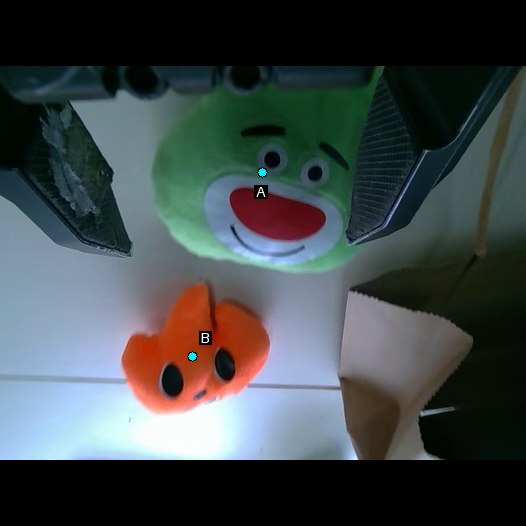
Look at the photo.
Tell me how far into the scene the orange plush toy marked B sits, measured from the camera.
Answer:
around 18.9 cm
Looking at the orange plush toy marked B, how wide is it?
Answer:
around 8.5 cm
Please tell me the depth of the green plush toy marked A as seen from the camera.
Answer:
around 11.1 cm
